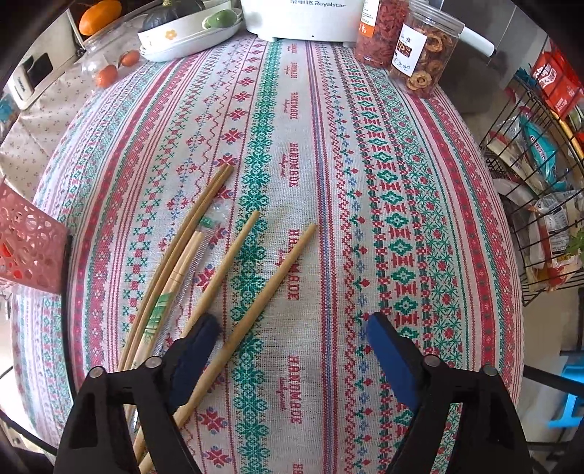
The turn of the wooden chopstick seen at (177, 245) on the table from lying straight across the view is 64 degrees.
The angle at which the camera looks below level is 69 degrees.
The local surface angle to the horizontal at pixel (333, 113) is 0 degrees.
